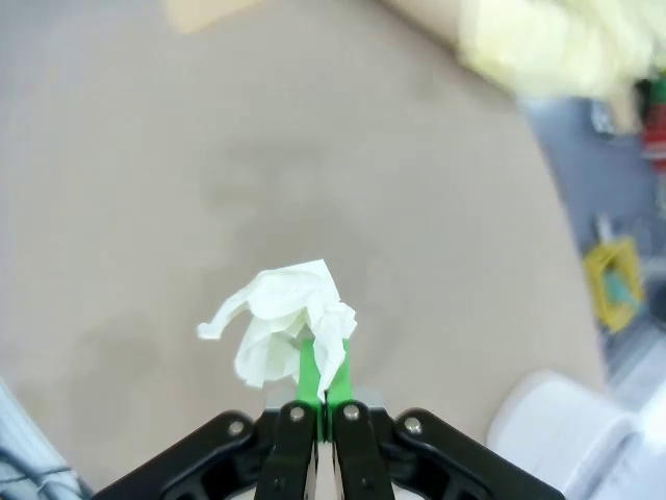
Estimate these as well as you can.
Camera-to-surface at column 121, row 109 range?
Options: 19.8 inches | 5.5 inches | 10.4 inches | 37.6 inches
Answer: 10.4 inches
Tell me if the surface at column 84, row 283 is farther away than the surface at column 455, row 140.
Options: Yes | No
Answer: No
How far are the surface at column 455, row 140 and the surface at column 84, row 283 from each other?
Options: 8.7 inches | 13.9 inches
Answer: 13.9 inches
So how far away from us is the surface at column 339, row 44 in this picture?
Options: 11.4 inches | 5.2 inches | 2.4 inches
Answer: 11.4 inches
